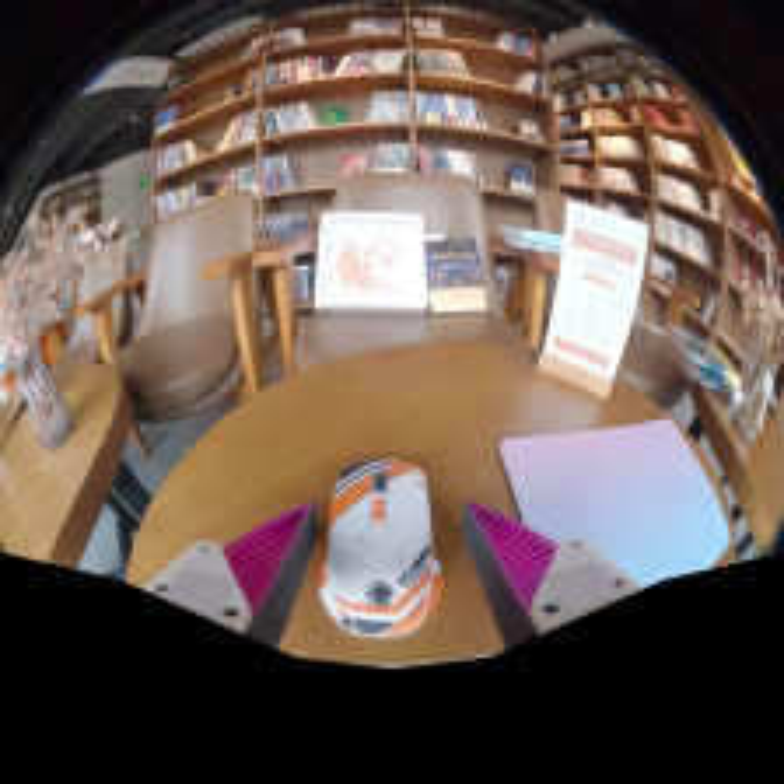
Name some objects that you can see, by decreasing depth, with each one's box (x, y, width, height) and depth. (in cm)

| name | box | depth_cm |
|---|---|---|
| dark blue book | [508, 161, 28, 35] | 136.7 |
| brown leather chair | [294, 172, 228, 196] | 76.4 |
| dark blue book | [427, 238, 59, 74] | 74.9 |
| white framed picture | [315, 210, 112, 102] | 74.8 |
| brown leather chair | [77, 189, 185, 235] | 64.1 |
| white sign stand | [539, 203, 112, 196] | 24.6 |
| white orange computer mouse | [318, 458, 126, 179] | 13.1 |

